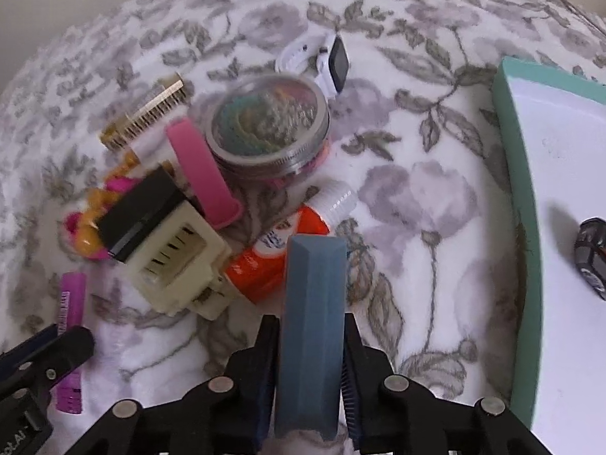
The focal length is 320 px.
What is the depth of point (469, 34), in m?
0.203
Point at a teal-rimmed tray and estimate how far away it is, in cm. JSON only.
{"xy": [518, 186], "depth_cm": 13.9}
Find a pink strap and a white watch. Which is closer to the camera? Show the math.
Pink strap: pixel (202, 175), depth ~ 14.4 cm
White watch: pixel (324, 61), depth ~ 17.2 cm
Depths: 14.4 < 17.2
Answer: pink strap
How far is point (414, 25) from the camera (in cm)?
21.4
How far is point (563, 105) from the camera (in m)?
0.161
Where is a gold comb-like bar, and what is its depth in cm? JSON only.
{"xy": [145, 118], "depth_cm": 21.6}
